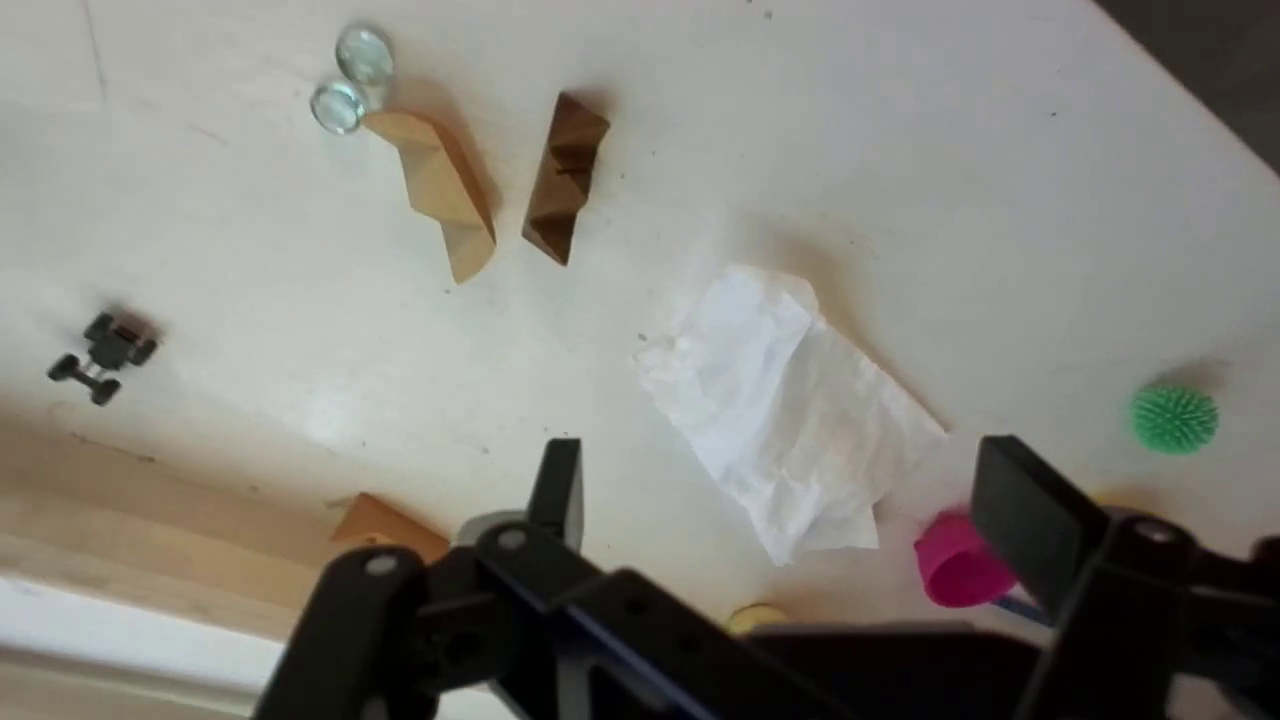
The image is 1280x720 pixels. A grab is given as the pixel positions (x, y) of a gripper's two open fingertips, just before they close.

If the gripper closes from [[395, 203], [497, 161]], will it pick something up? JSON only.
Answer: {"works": true}

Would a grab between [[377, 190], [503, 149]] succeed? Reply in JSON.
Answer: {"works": true}

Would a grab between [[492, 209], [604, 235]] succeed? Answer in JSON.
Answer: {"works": false, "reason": "blocked"}

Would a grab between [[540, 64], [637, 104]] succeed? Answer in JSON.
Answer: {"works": false, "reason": "slips"}

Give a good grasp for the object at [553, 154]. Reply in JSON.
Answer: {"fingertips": [[511, 163], [613, 191]]}

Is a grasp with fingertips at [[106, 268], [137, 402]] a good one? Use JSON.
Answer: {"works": false, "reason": "blocked"}

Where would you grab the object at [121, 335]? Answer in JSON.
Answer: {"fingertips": [[80, 349], [164, 326]]}

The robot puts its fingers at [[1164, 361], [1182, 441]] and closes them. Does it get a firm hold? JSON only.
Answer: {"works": true}

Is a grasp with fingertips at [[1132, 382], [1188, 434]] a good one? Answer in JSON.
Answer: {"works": true}

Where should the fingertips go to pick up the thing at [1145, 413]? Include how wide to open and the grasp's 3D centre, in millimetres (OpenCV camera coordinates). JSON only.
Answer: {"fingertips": [[1112, 441], [1210, 371]], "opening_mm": 59, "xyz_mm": [280, 24, 400]}

